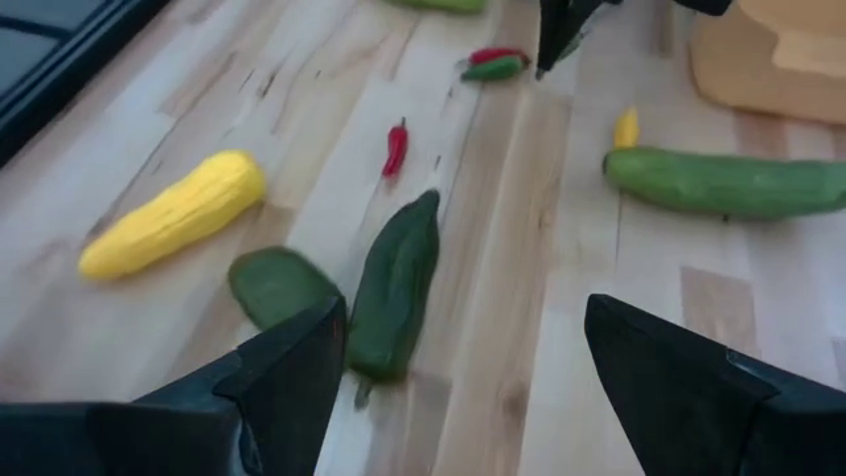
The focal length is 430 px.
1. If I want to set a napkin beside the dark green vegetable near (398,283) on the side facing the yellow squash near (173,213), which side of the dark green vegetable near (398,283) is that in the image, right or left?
Left
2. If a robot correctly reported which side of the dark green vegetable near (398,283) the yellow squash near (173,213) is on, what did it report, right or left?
Left
